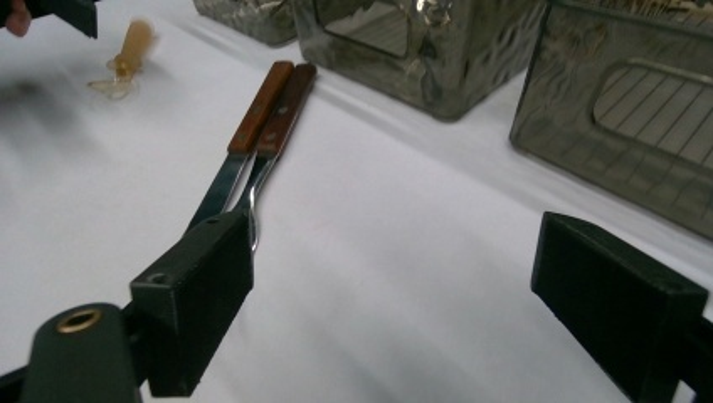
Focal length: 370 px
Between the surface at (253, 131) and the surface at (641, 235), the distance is 20.2 cm.
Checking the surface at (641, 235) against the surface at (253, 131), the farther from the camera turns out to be the surface at (253, 131).
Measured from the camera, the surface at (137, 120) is 25.8 cm away.
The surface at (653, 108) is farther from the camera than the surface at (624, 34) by 7.4 cm.
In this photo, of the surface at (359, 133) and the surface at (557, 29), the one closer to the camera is the surface at (557, 29).
